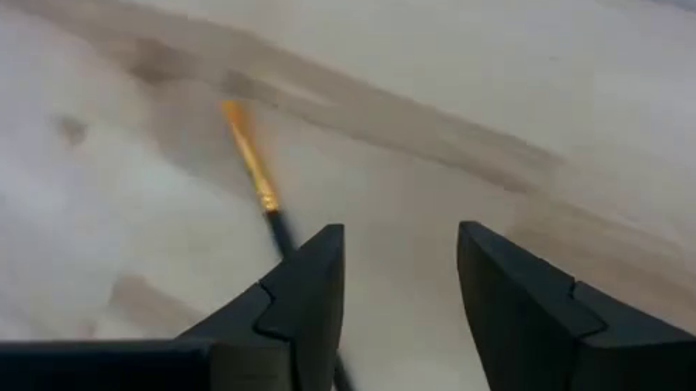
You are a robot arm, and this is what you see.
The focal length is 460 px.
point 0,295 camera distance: 21.5 centimetres
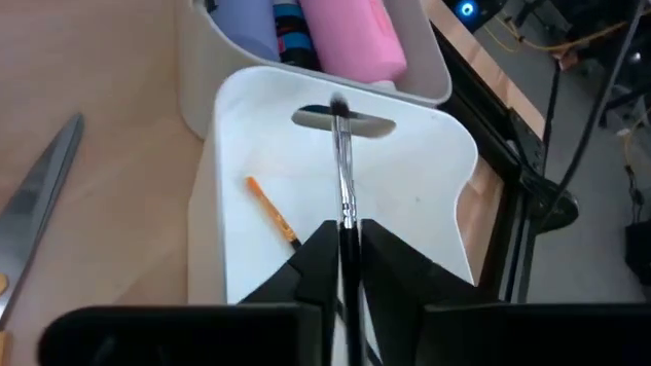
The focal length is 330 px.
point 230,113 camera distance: 12.2 centimetres
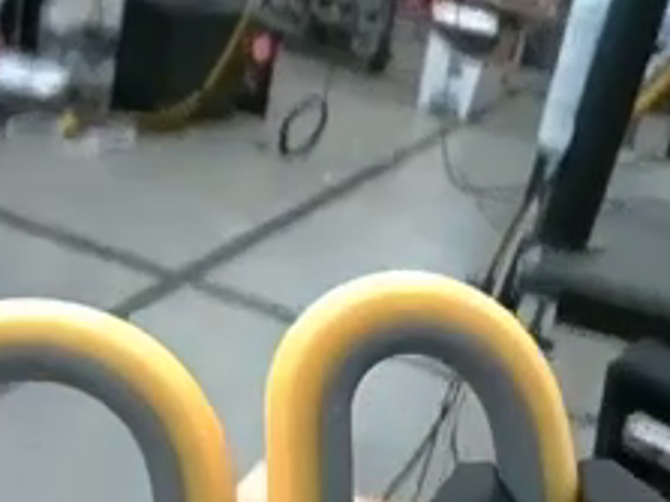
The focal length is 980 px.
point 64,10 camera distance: 458.6 centimetres
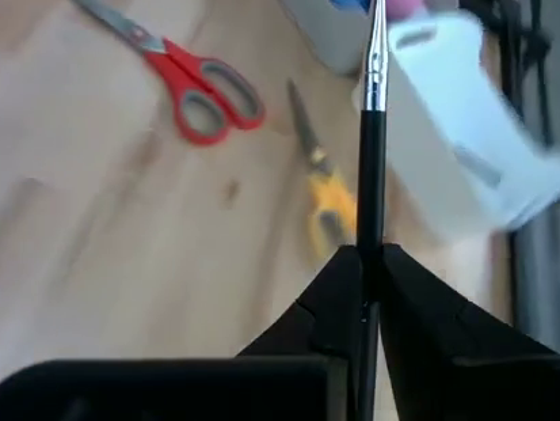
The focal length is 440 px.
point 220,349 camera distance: 30.5 centimetres
